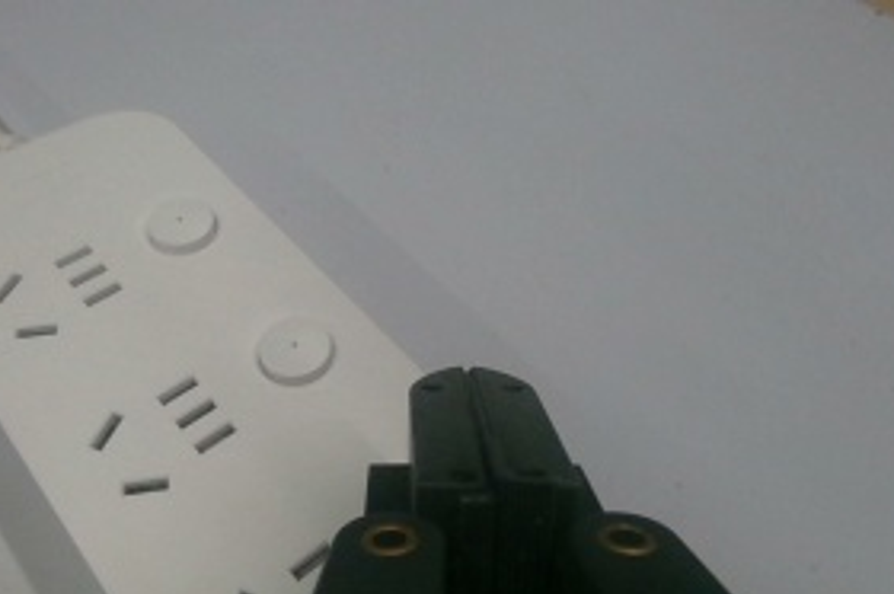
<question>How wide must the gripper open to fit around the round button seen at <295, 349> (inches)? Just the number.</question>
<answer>0.6</answer>
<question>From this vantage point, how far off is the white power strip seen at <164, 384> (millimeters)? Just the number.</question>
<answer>130</answer>
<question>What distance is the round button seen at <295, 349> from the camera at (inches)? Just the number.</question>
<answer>5.3</answer>
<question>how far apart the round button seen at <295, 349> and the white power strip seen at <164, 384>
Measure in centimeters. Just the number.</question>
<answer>2.5</answer>
